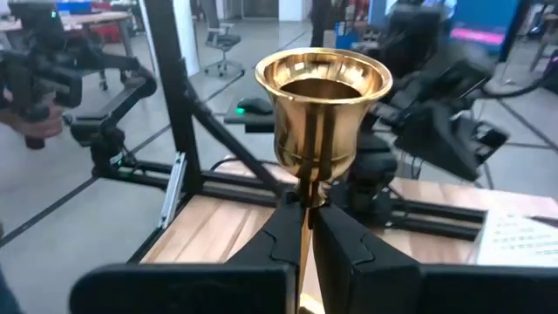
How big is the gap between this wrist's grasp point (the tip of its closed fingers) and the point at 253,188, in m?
0.536

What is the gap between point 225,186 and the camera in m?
0.649

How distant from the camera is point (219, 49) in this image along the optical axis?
436.0cm

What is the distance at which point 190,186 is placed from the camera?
617 mm

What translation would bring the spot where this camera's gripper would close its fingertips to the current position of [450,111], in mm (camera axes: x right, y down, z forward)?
(162, -66, 173)

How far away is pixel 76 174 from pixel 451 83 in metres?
2.416

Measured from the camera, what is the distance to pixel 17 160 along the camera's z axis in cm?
219.9

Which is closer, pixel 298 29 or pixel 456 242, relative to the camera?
pixel 456 242

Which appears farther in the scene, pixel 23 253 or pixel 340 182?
pixel 23 253

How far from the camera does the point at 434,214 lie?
0.561 metres

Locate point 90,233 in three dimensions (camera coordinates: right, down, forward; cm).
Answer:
(-105.8, 41.9, 156.8)

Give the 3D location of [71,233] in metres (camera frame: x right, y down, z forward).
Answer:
(-1.166, 0.419, 1.567)

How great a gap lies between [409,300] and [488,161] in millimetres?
2913

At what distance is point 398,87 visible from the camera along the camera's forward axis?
1.010 feet

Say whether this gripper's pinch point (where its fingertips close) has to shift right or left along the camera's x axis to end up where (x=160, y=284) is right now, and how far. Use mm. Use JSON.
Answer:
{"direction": "left", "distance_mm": 25}

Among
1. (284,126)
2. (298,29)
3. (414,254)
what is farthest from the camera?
(298,29)

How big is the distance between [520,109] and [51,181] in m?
4.704

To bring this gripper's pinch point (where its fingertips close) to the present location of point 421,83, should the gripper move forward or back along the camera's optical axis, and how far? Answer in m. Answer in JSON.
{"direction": "forward", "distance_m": 0.193}

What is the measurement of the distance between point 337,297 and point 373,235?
0.058 feet

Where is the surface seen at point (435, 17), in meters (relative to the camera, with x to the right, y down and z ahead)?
(0.172, -0.156, 0.308)

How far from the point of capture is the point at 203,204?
23.96 inches

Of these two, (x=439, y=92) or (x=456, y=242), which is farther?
(x=456, y=242)

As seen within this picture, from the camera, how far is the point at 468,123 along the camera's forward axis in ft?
0.934

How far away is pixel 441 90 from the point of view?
298 millimetres

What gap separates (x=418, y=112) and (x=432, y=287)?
0.914ft

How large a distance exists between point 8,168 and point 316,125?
2879 mm

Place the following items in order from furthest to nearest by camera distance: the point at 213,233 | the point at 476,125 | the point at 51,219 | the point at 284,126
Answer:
the point at 51,219 → the point at 213,233 → the point at 476,125 → the point at 284,126
